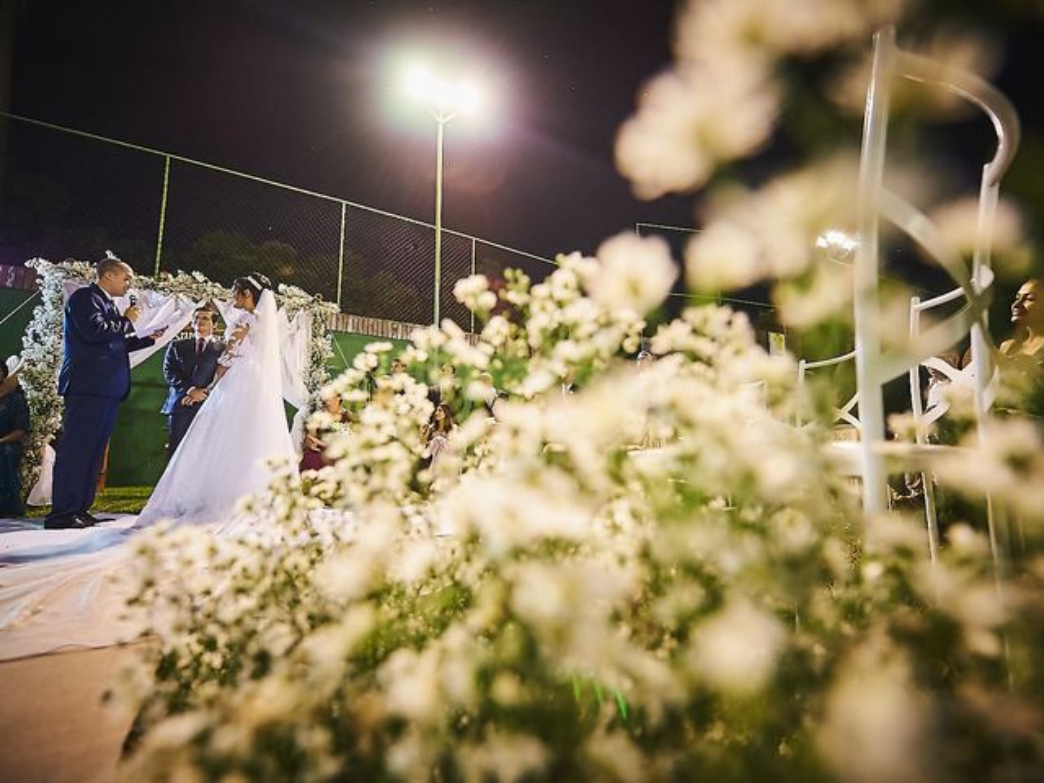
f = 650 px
Question: How far back from the lens is the man in blue suit @ (93,389)? I need it in m.
Answer: I'd say 3.66 m.

Question: How far back from the lens is the bride @ (232,420)? I need it in m.
Answer: I'd say 4.01 m.

Question: How far back from the lens is pixel (39,402)? I need it in m.
Answer: I'd say 4.35 m.

